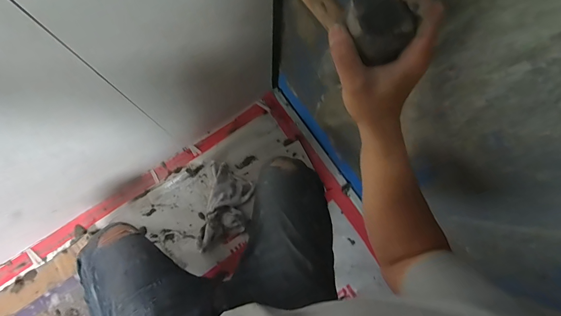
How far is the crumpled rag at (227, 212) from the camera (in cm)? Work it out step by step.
Edge pixels: (222, 162), (204, 252)
True size ≈ 26.3 cm
Size in the image = √((222 − 204)² + (252 − 162)²) = 92 px
Focal length ≈ 310 px
Distance = focal length × true size / size in the image = 310 × 26.3 / 92 = 88.6 cm
